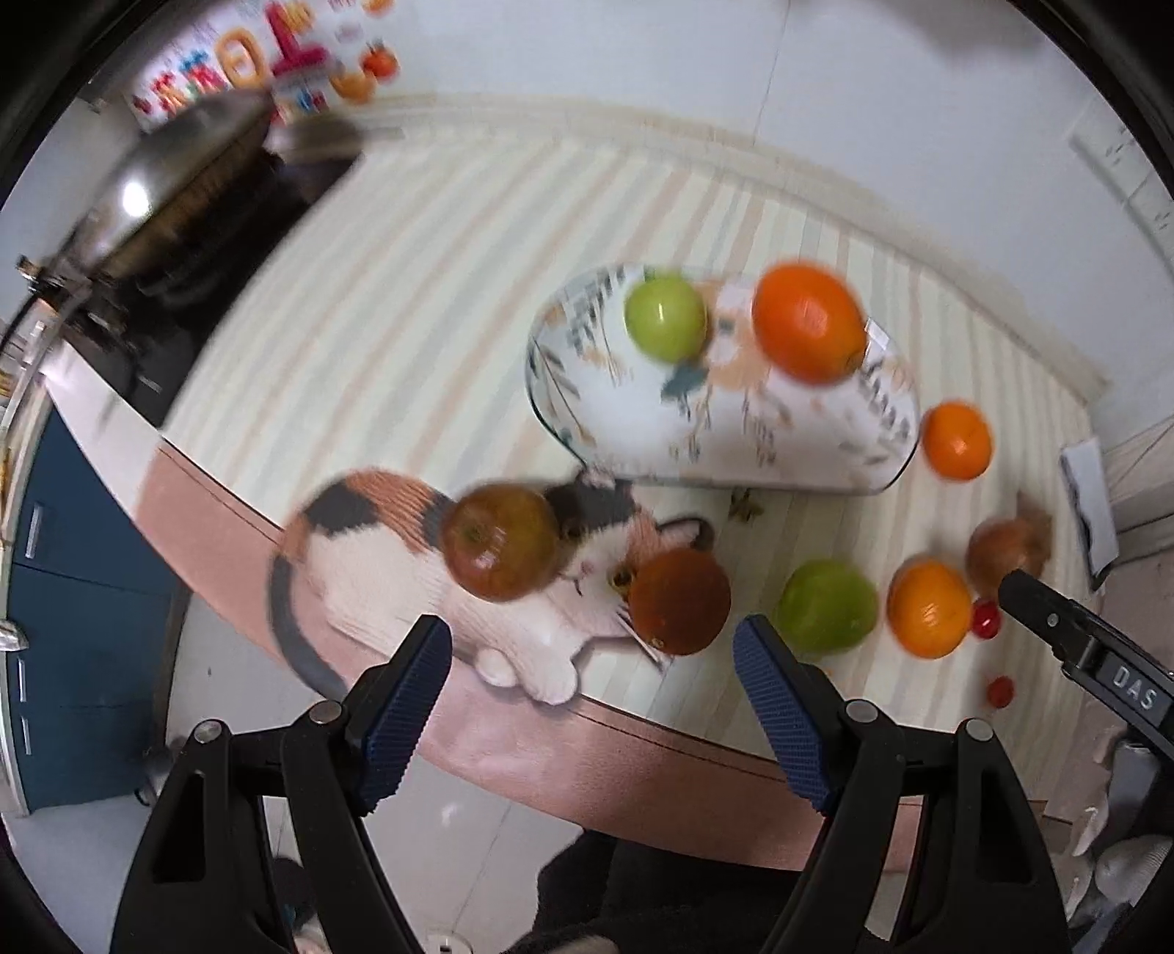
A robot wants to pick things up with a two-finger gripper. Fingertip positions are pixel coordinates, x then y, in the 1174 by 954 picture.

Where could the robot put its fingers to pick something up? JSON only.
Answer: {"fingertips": [[661, 535], [685, 671]]}

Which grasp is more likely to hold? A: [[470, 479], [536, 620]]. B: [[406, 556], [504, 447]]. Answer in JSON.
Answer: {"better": "A", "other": "slips"}

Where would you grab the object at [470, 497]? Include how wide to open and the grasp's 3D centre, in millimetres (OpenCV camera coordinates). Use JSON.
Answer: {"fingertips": [[456, 604], [555, 487]], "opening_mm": 83, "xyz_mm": [-45, 26, 237]}

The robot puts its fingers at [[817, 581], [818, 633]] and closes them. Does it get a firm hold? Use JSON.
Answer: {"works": false, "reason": "too_narrow"}

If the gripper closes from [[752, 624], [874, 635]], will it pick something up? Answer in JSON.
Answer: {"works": true}

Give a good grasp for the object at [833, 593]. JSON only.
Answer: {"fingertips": [[815, 546], [818, 669]]}

